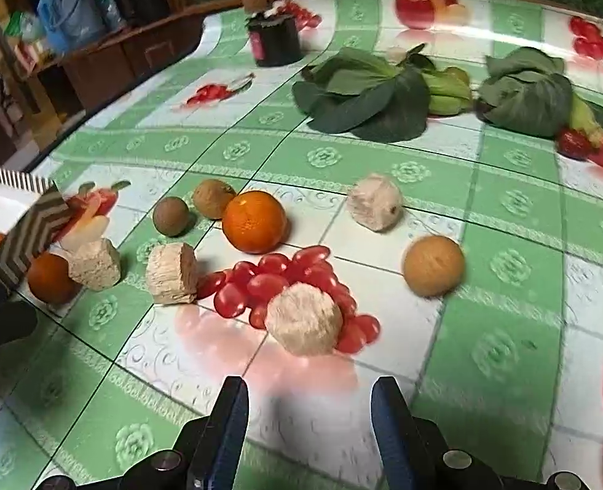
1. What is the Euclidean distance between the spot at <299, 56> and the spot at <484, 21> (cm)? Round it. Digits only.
22
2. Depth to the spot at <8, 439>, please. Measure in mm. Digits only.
138
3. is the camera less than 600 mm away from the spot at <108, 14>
No
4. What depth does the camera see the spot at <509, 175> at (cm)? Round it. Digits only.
21
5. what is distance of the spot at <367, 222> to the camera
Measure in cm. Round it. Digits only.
19
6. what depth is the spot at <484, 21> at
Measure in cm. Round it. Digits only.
34
